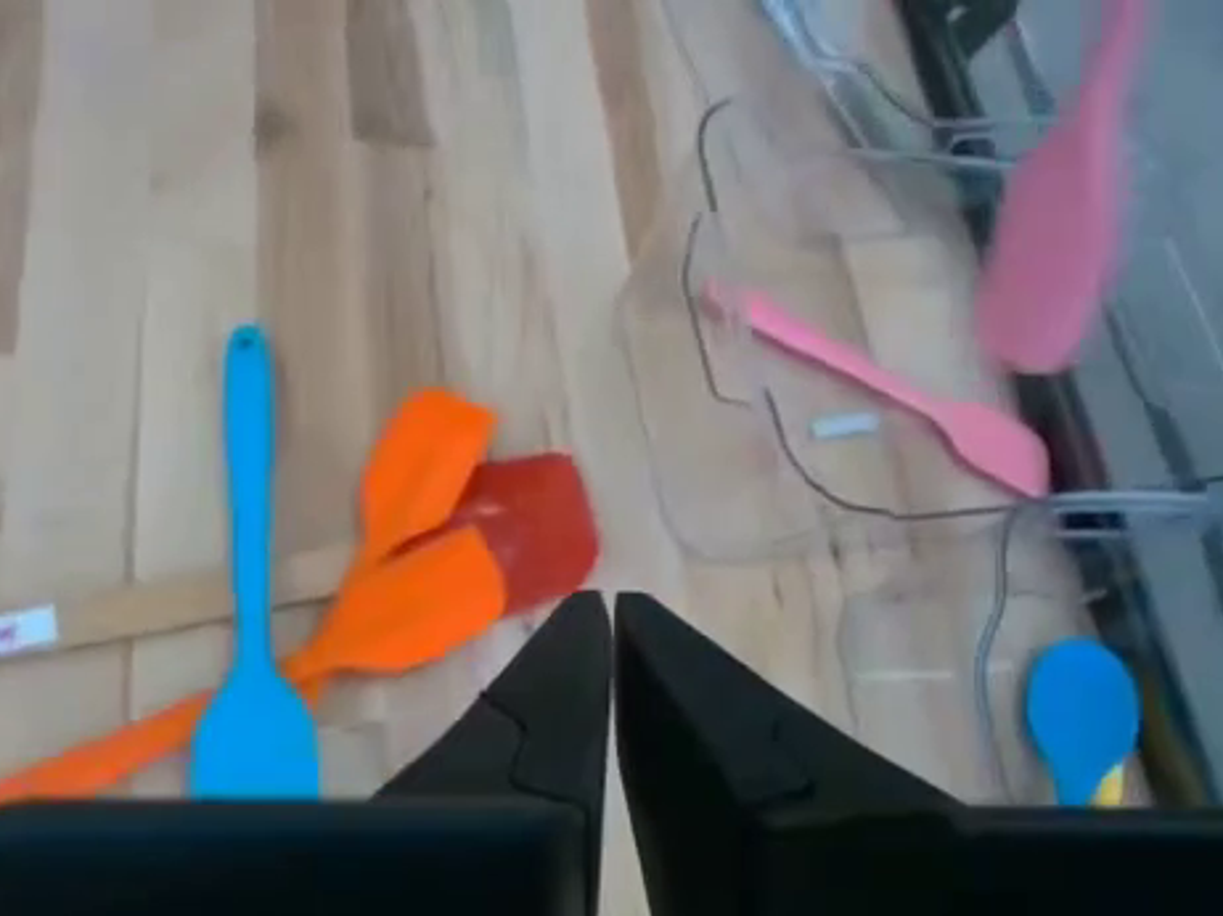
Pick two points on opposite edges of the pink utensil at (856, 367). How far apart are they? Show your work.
Real span ≈ 20.5 cm
Endpoints: (710, 286), (1048, 474)
Apparent span = √((1048 - 710)² + (474 - 286)²) = 387 px
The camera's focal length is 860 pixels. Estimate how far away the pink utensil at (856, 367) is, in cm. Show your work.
Depth = focal length · real span / apparent span = 860 · 20.5 / 387 = 45.6 cm
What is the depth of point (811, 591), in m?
0.39
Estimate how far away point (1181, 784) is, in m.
0.40
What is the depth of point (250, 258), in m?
0.36
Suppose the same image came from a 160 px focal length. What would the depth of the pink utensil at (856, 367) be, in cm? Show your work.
Depth = focal length · real span / apparent span = 160 · 20.5 / 387 = 8.5 cm
